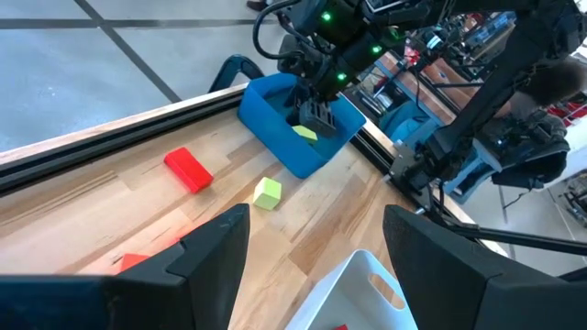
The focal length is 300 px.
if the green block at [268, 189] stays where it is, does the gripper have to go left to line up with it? yes
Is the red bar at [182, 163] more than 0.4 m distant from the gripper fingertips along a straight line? no
